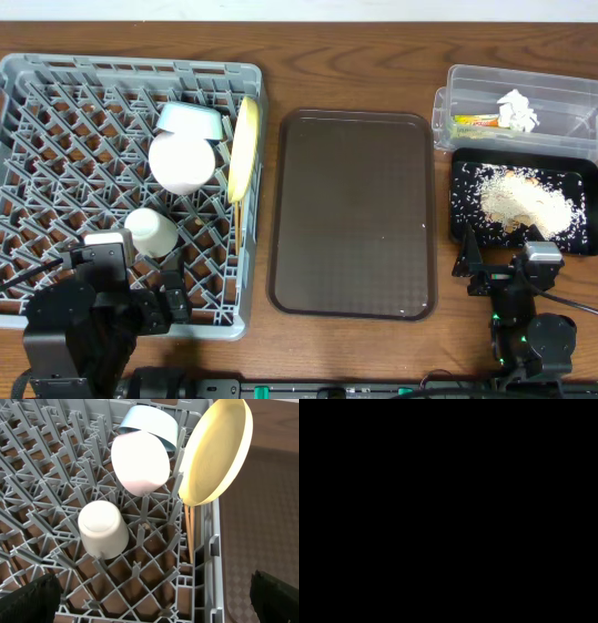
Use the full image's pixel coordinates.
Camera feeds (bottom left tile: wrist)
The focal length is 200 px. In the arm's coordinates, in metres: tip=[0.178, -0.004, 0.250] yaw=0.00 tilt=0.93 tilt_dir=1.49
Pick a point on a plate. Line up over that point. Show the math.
Plate: at (217, 451)
Spot straight below the gripper: (134, 605)
Error right in the image ≈ 0.123 m
Error up in the image ≈ 0.232 m
Image right, in the arm's axes = (cos(yaw), sin(yaw)) = (cos(0.00), sin(0.00)) = (1.000, 0.000)
Image up, in the arm's axes = (-sin(yaw), cos(yaw)) = (0.000, 1.000)
Move = error right × image right + error up × image up = 0.123 × (1.000, 0.000) + 0.232 × (0.000, 1.000) = (0.123, 0.232) m
Target = tip + move = (0.178, -0.004) + (0.123, 0.232) = (0.301, 0.228) m
Length of the move = √(0.123² + 0.232²) = 0.263 m
Already lined up (within 0.02 m)? 0.263 ≥ 0.02, so no
